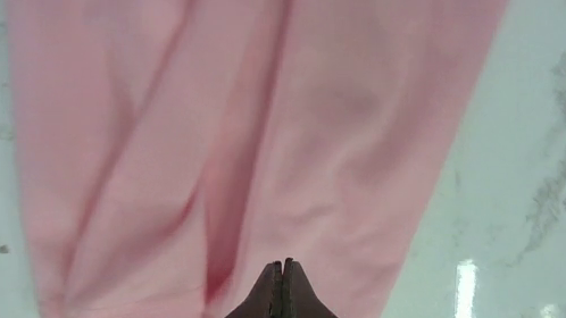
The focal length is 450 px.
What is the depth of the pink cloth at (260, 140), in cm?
22.1
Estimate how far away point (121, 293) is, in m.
0.24
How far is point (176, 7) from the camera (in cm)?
18.7
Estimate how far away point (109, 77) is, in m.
0.19
